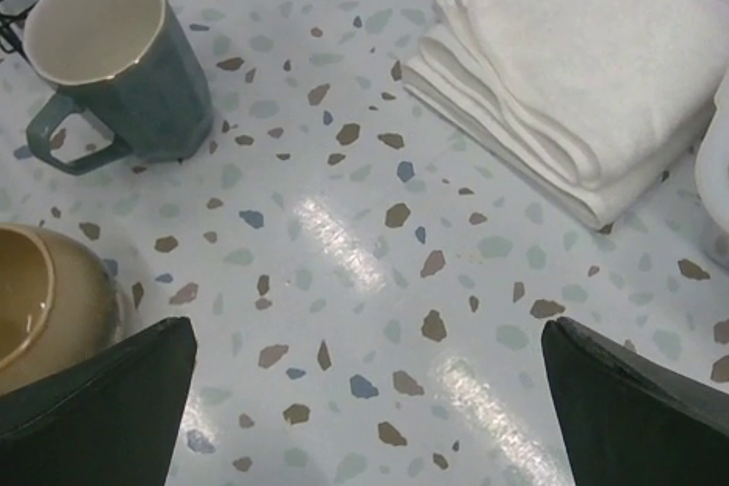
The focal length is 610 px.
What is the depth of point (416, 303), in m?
0.38
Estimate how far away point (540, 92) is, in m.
0.39
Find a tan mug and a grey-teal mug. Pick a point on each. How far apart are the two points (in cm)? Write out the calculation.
Tan mug: at (11, 303), depth: about 37.0 cm
Grey-teal mug: at (104, 39), depth: about 36.4 cm
Offset across the image: about 17.0 cm
Depth offset = 37.0 - 36.4 = 0.6 cm
Total distance = sqrt(offset across the image^2 + depth offset^2) = sqrt(17.0^2 + 0.6^2) = 17.0 cm
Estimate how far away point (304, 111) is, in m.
0.43
